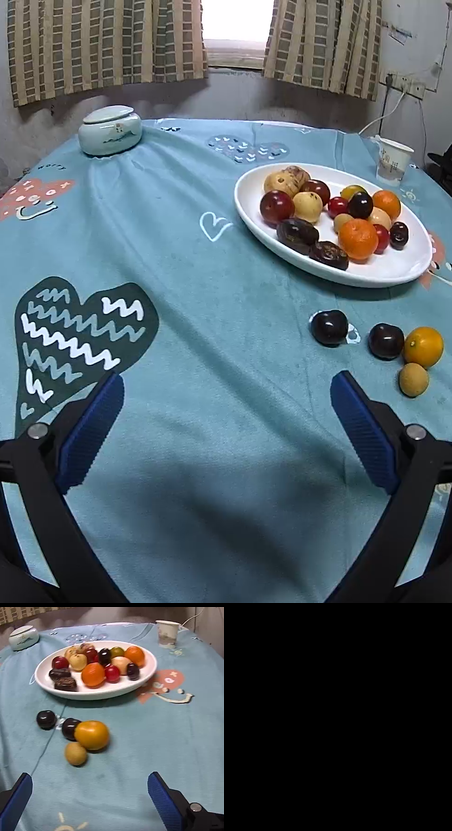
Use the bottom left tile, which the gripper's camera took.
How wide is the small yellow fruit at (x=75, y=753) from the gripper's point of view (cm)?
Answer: Best guess: 3.0 cm.
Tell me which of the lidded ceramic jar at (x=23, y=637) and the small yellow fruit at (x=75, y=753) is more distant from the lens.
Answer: The lidded ceramic jar is the farther one.
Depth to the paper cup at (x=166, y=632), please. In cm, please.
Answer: Estimated at 36.7 cm.
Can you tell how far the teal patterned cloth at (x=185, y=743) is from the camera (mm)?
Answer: That's 190 mm.
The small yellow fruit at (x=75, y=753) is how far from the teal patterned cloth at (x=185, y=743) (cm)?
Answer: Around 14.4 cm, point to point.
